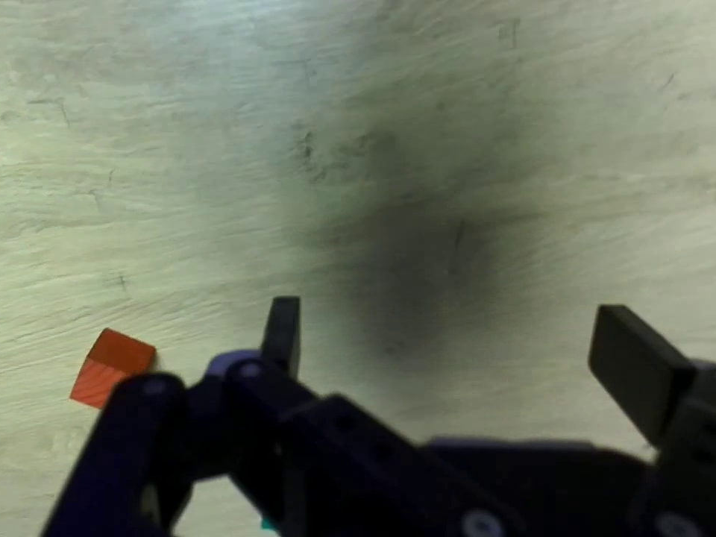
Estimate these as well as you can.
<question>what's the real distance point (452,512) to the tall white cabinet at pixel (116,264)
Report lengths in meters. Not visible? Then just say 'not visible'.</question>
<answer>not visible</answer>
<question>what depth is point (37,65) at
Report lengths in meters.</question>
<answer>Approx. 0.317 metres</answer>
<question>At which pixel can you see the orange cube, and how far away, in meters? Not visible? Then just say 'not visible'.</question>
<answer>(109,366), 0.368 metres</answer>
